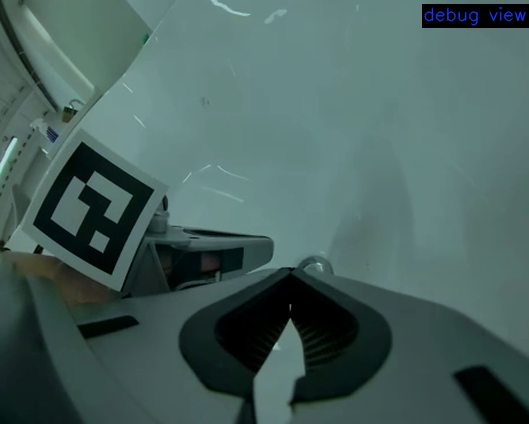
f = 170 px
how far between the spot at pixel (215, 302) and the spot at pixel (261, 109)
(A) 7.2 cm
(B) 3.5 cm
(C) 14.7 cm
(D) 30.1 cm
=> (D)
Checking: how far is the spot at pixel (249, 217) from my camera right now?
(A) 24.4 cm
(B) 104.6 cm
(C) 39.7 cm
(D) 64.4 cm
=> (C)
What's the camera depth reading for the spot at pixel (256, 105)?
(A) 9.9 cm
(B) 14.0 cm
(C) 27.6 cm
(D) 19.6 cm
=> (C)
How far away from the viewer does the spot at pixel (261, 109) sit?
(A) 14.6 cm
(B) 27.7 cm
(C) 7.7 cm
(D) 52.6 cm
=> (B)
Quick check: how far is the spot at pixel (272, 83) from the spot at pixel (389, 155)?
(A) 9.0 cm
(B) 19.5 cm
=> (B)
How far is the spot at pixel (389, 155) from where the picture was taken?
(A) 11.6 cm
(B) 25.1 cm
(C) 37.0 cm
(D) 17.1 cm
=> (D)
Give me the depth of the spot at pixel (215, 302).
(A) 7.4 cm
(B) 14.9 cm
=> (A)
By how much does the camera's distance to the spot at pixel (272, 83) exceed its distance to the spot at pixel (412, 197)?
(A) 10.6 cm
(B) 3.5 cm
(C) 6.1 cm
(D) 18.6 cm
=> (C)
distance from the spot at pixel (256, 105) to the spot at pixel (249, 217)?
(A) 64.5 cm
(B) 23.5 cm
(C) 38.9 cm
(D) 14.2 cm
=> (B)
